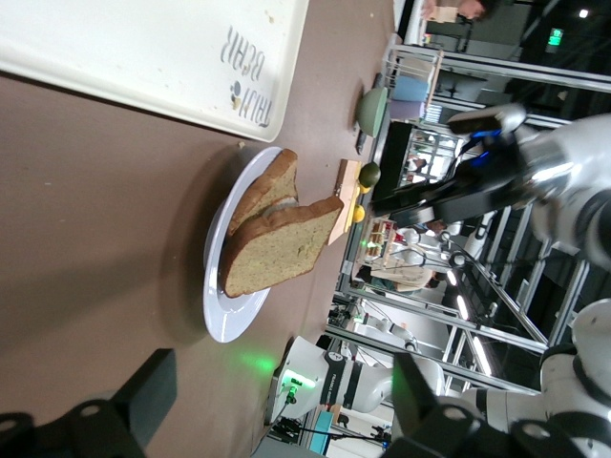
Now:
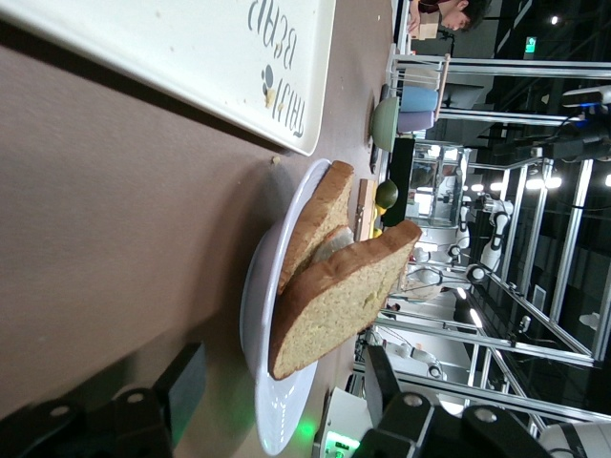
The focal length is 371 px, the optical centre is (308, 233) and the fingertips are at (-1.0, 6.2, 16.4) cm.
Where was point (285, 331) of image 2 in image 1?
[232, 260]
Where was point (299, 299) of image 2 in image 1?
[242, 239]
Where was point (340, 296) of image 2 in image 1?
[274, 242]
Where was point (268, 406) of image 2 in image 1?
[216, 309]
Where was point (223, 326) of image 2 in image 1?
[190, 253]
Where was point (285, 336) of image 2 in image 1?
[232, 263]
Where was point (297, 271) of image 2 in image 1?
[244, 222]
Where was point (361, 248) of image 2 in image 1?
[293, 211]
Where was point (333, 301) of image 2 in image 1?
[269, 245]
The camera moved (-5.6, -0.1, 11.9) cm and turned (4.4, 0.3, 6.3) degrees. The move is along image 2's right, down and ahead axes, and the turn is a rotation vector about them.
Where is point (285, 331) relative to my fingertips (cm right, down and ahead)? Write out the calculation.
Same point in image 1: (232, 260)
Lens distortion: small
With the camera's turn undone = (232, 260) rotated by (-4.4, -0.3, -6.3) degrees = (234, 297)
Shift in x = 234 - 285 = -51 px
Pixels from centre = 234 - 308 = -74 px
Depth = (focal length · move right - pixels from centre · move ahead) / shift = (371 · (-5.6) - (-74) · 11.9) / (-51) = (-2077.6 - (-880.6)) / (-51) = -1197 / (-51) = 23.5 cm
Right of the camera = (x - centre x) · depth / focal length = (285 - 308) · 23.5 / 371 = -1.5 cm
Down from the camera = (y - centre y) · depth / focal length = (331 - 233) · 23.5 / 371 = 6.2 cm
From the fingertips = (right, down, depth) - fingertips = (-1.5, 6.2, 23.5) - (-1.0, 6.2, 16.4) = (-0.5, 0.0, 7.1) cm
Is that point where the fingertips would close? no
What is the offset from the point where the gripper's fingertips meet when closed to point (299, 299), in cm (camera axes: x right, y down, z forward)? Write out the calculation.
Same point in image 1: (242, 239)
Lens distortion: small
With the camera's turn undone = (242, 239) rotated by (-4.4, -0.3, -6.3) degrees = (242, 275)
Shift in x = 242 - 299 = -57 px
Pixels from centre = 242 - 308 = -66 px
Depth = (focal length · move right - pixels from centre · move ahead) / shift = (371 · (-5.6) - (-66) · 11.9) / (-57) = (-2077.6 - (-785.4)) / (-57) = -1292.2 / (-57) = 22.7 cm
Right of the camera = (x - centre x) · depth / focal length = (299 - 308) · 22.7 / 371 = -0.6 cm
Down from the camera = (y - centre y) · depth / focal length = (299 - 233) · 22.7 / 371 = 4.0 cm
From the fingertips = (right, down, depth) - fingertips = (-0.6, 4.0, 22.7) - (-1.0, 6.2, 16.4) = (0.4, -2.2, 6.3) cm
Is that point where the fingertips would close? no
